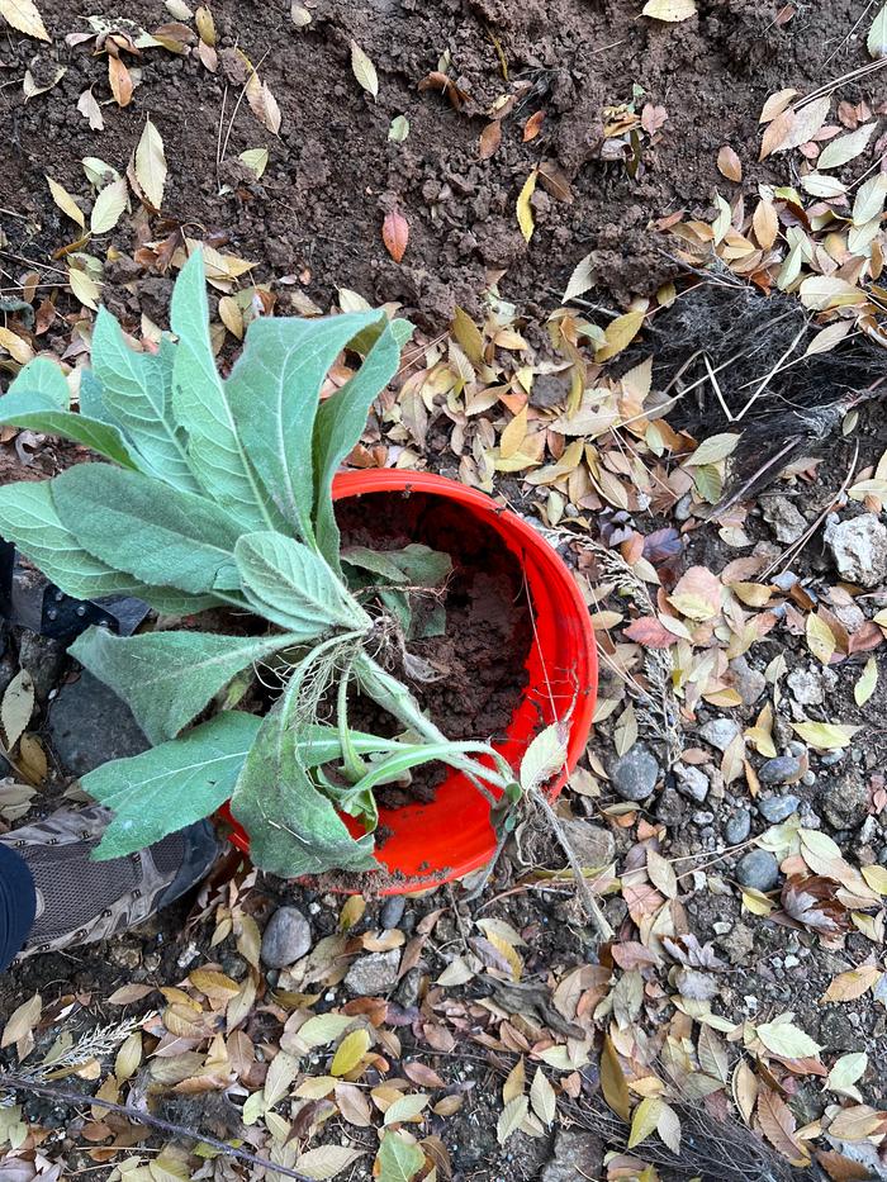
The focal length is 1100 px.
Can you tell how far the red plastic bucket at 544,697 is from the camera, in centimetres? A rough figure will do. 81
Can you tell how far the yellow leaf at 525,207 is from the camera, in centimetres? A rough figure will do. 89
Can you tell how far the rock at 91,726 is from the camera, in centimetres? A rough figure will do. 91
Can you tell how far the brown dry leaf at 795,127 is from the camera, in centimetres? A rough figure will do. 90
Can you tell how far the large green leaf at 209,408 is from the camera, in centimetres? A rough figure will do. 66
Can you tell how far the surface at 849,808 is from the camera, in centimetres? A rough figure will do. 90
